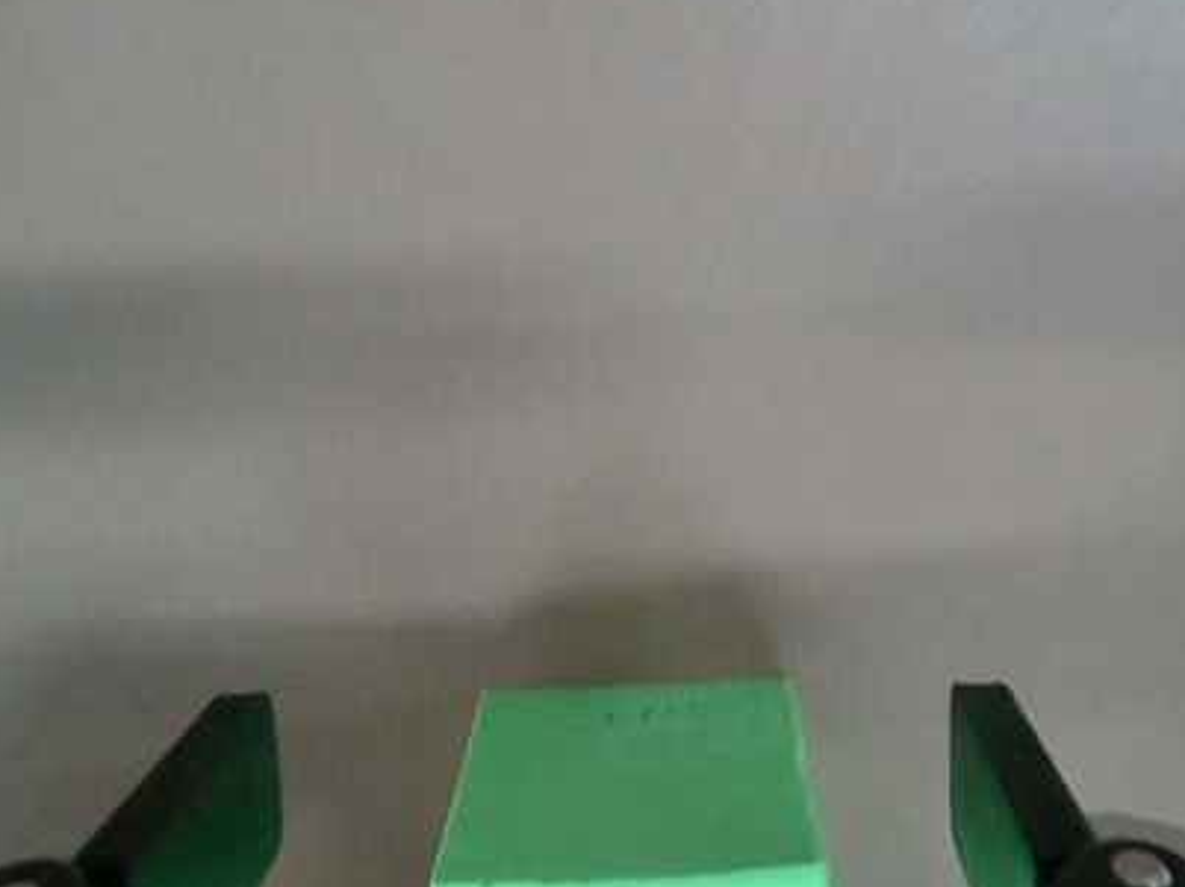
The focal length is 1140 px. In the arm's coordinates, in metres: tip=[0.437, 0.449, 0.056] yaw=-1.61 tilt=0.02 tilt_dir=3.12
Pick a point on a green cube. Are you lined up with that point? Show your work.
Green cube: pixel (623, 838)
Going straight down, the gripper lands at: (632, 558)
Gap right in the image ≈ 0.000 m
Gap up in the image ≈ -0.024 m
Image right, in the arm's axes = (cos(yaw), sin(yaw)) = (cos(-1.61), sin(-1.61)) = (-0.039, -0.999)
Image up, in the arm's axes = (-sin(yaw), cos(yaw)) = (0.999, -0.039)
Move = gap right · image right + gap up · image up = 0.000 · (-0.039, -0.999) + (-0.024) · (0.999, -0.039) = (-0.024, 0.001) m
New position = tip + move = (0.437, 0.449) + (-0.024, 0.001) = (0.413, 0.450) m
Length of the move = √((-0.024)² + 0.001²) = 0.024 m
Lined up (within 0.02 m)? 0.024 ≥ 0.02, so no
